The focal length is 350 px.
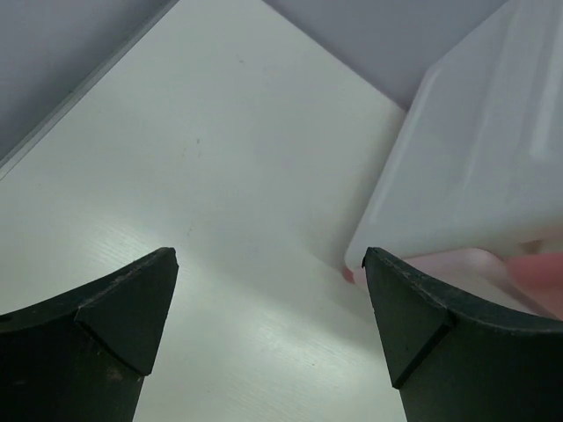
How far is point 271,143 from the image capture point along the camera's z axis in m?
0.53

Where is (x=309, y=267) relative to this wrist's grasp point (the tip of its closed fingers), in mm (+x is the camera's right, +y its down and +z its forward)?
(42, 58, 348)

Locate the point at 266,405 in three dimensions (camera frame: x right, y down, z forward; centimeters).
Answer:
(-2.1, 23.9, 43.1)

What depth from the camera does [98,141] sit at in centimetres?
43.5

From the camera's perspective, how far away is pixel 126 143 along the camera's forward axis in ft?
1.47

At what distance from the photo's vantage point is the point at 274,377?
0.44 meters

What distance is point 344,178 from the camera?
1.829 ft

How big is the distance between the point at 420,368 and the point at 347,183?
0.48 metres

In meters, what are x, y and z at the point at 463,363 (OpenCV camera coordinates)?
(0.037, 0.031, 0.071)

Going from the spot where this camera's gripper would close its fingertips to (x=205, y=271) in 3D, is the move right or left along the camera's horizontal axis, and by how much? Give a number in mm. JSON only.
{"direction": "left", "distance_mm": 96}

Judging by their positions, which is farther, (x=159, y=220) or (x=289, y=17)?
(x=289, y=17)

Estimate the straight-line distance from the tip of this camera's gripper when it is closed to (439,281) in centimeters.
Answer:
7.1

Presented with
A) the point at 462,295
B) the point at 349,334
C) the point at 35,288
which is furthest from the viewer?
the point at 349,334

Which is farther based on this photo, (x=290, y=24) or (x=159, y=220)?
(x=290, y=24)

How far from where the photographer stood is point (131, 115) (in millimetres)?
459

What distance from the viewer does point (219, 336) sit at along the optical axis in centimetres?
43.0

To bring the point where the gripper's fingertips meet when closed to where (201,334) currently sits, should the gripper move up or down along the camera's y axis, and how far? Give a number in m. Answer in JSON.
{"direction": "down", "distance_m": 0.130}

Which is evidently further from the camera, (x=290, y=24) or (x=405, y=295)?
(x=290, y=24)

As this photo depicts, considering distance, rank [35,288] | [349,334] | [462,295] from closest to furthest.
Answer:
1. [462,295]
2. [35,288]
3. [349,334]

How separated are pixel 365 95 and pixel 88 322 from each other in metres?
0.62

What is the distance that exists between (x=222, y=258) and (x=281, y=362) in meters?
0.16

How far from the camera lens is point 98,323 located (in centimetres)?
8.9

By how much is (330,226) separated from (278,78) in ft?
0.84

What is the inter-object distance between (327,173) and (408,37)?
237 mm

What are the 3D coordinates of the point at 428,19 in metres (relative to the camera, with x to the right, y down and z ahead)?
(0.205, -0.278, 0.482)

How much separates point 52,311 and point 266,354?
399 millimetres

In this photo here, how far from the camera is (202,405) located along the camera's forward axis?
40.5 cm
